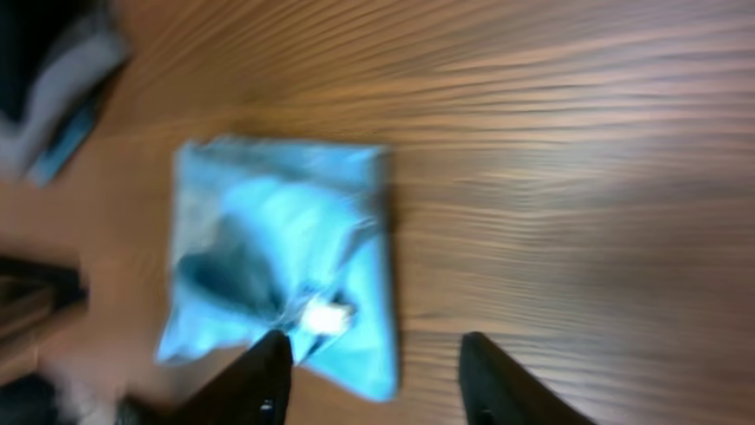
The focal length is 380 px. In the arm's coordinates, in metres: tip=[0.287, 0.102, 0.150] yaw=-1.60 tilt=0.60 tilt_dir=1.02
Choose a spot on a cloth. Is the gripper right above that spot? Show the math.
Cloth: pixel (281, 246)
Going straight down, the gripper lands at: (512, 236)
Offset right in the image ≈ -0.165 m
Offset up in the image ≈ -0.021 m
Image right, in the arm's axes = (cos(yaw), sin(yaw)) = (cos(-1.60), sin(-1.60)) = (-0.029, -1.000)
Image up, in the arm's axes = (-sin(yaw), cos(yaw)) = (1.000, -0.029)
Move = offset right * image right + offset up * image up = -0.165 * (-0.029, -1.000) + (-0.021) * (1.000, -0.029) = (-0.016, 0.166) m
Goal = tip + move = (0.287, 0.102) + (-0.016, 0.166) = (0.271, 0.268) m
Distance to move = sqrt((-0.016)^2 + 0.166^2) = 0.167 m
Lined up (within 0.02 m)? 0.167 >= 0.02, so no
